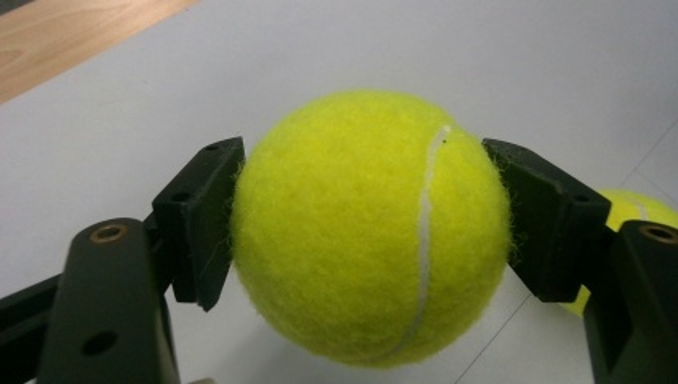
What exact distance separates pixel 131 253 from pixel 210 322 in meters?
0.13

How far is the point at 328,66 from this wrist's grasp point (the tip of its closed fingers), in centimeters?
16.1

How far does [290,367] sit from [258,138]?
0.438 feet

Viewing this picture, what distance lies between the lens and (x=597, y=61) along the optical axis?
26.5 cm

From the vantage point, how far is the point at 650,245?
0.221 ft

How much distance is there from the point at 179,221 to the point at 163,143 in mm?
166

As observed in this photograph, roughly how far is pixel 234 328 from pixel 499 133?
0.20 m

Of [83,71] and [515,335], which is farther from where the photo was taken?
[83,71]

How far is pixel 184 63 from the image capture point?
239 mm

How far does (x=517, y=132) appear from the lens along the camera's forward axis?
9.27 inches

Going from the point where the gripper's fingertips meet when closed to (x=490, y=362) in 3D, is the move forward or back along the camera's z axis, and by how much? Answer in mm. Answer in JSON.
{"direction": "forward", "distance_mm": 74}

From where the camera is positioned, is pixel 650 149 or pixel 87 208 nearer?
pixel 87 208

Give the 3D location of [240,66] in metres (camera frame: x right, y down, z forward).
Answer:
(-0.068, -0.087, 0.240)

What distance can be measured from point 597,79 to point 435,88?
5.03 inches

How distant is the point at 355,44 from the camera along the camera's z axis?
0.25 m

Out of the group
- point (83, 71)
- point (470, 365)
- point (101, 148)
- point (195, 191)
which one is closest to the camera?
point (195, 191)

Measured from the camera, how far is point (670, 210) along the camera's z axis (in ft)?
0.51

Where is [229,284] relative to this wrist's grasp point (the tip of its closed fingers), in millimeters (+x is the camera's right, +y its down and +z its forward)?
(-64, 54, 80)

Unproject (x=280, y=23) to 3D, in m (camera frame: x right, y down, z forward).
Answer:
(-0.043, -0.126, 0.257)

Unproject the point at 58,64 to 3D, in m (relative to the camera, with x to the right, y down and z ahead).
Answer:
(-0.212, -0.096, 0.259)

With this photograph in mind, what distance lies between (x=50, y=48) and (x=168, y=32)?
0.327 feet

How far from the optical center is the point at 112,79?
0.757 ft

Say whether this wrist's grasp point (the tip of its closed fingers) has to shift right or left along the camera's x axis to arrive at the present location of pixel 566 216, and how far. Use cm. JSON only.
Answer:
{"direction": "right", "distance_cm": 4.4}

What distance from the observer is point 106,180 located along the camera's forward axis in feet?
0.67

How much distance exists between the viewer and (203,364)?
0.565 feet

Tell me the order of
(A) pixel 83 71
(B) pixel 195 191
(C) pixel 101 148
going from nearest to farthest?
(B) pixel 195 191
(C) pixel 101 148
(A) pixel 83 71

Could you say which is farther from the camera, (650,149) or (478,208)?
(650,149)
